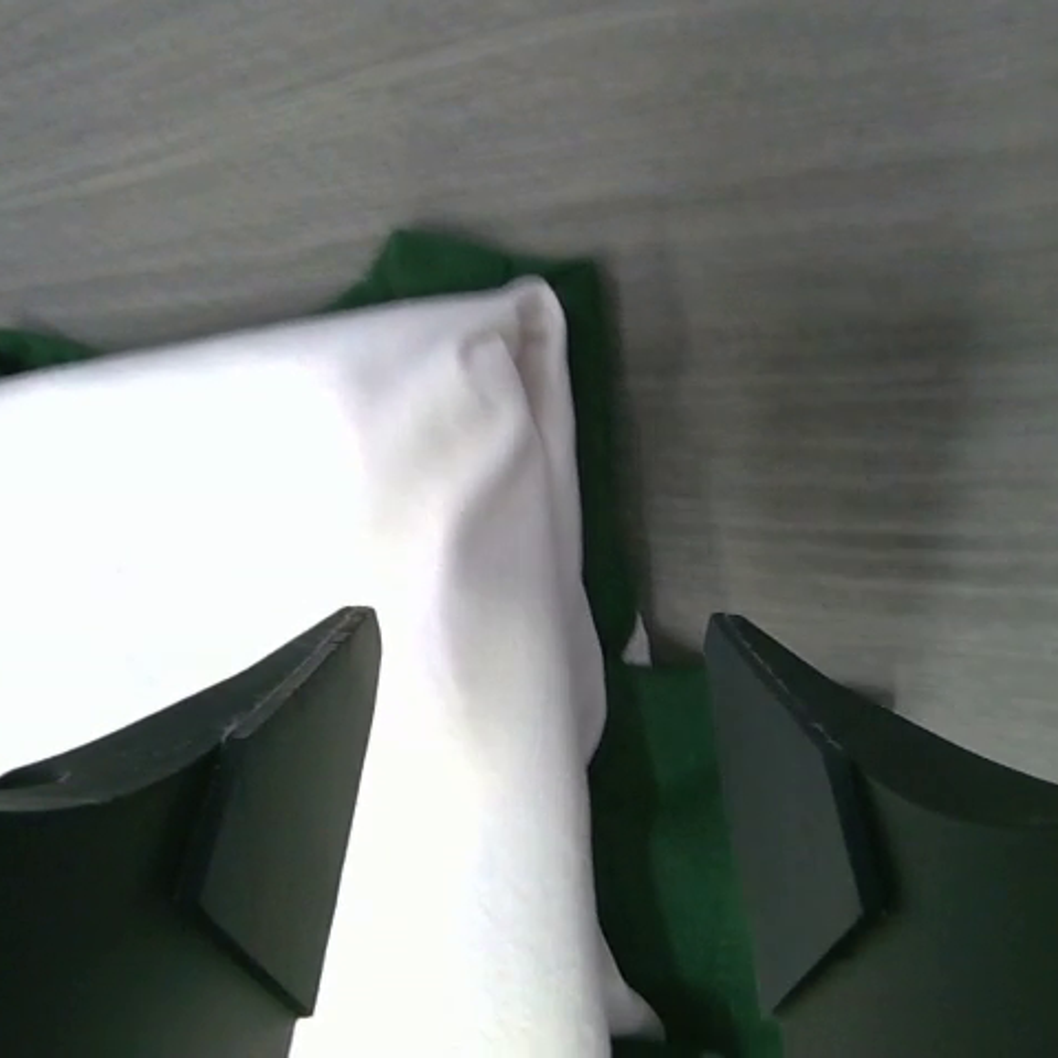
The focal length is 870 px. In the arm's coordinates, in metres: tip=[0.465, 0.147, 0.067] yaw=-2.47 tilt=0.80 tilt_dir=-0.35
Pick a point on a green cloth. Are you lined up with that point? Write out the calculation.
Green cloth: at (668, 904)
Spot straight below the gripper: (635, 573)
Offset right in the image ≈ 0.011 m
Offset up in the image ≈ -0.076 m
Image right, in the arm's axes = (cos(yaw), sin(yaw)) = (cos(-2.47), sin(-2.47)) = (-0.783, -0.622)
Image up, in the arm's axes = (-sin(yaw), cos(yaw)) = (0.622, -0.783)
Move = offset right * image right + offset up * image up = 0.011 * (-0.783, -0.622) + (-0.076) * (0.622, -0.783) = (-0.056, 0.053) m
Goal = tip + move = (0.465, 0.147) + (-0.056, 0.053) = (0.409, 0.200) m
Length of the move = sqrt((-0.056)^2 + 0.053^2) = 0.077 m
Lined up (within 0.02 m)? 0.077 >= 0.02, so no
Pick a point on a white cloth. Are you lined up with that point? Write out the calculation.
White cloth: at (120, 527)
Spot straight below the gripper: (635, 573)
Offset right in the image ≈ -0.135 m
Offset up in the image ≈ 0.000 m
Image right, in the arm's axes = (cos(yaw), sin(yaw)) = (cos(-2.47), sin(-2.47)) = (-0.783, -0.622)
Image up, in the arm's axes = (-sin(yaw), cos(yaw)) = (0.622, -0.783)
Move = offset right * image right + offset up * image up = -0.135 * (-0.783, -0.622) + 0.000 * (0.622, -0.783) = (0.106, 0.084) m
Goal = tip + move = (0.465, 0.147) + (0.106, 0.084) = (0.571, 0.231) m
Length of the move = sqrt(0.106^2 + 0.084^2) = 0.135 m
Lined up (within 0.02 m)? 0.135 >= 0.02, so no
